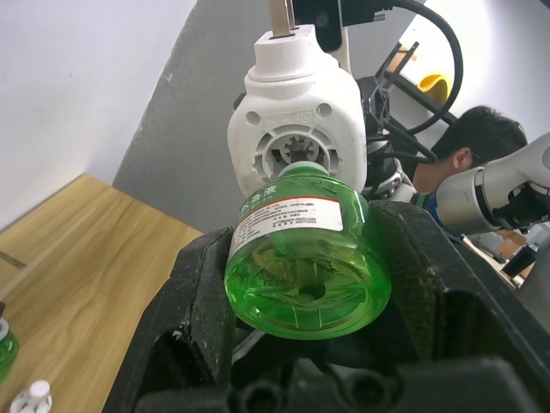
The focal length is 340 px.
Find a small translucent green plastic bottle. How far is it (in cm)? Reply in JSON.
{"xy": [308, 257], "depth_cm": 8.1}
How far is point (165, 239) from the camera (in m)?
0.437
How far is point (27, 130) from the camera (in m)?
0.279
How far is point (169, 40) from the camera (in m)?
0.495
